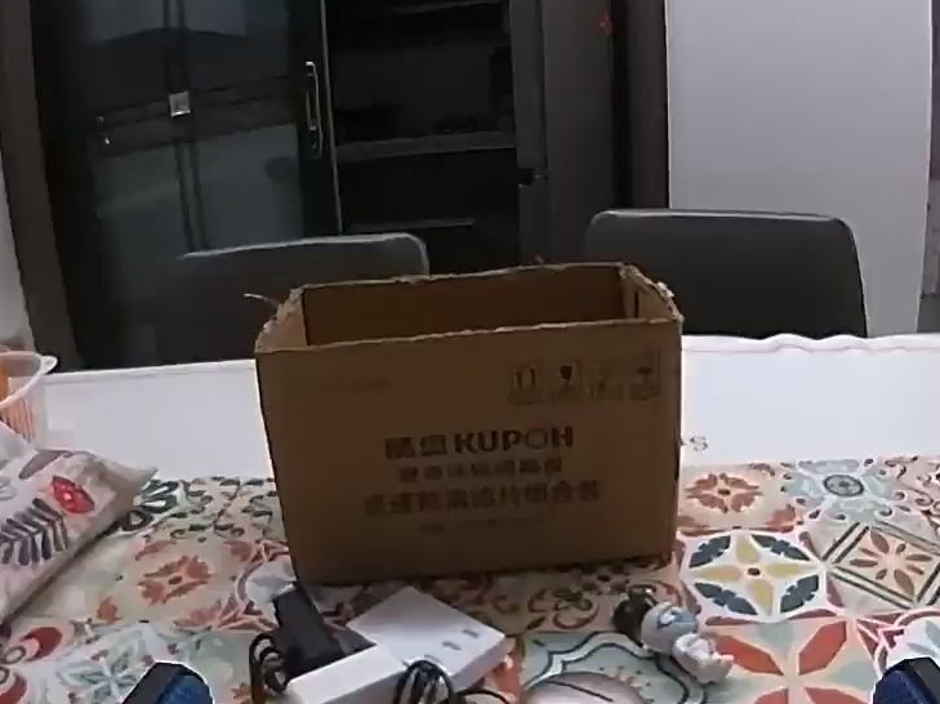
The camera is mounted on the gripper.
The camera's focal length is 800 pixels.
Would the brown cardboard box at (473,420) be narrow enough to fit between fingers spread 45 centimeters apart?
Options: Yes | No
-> Yes
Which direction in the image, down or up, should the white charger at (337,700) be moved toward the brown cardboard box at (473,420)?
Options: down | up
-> up
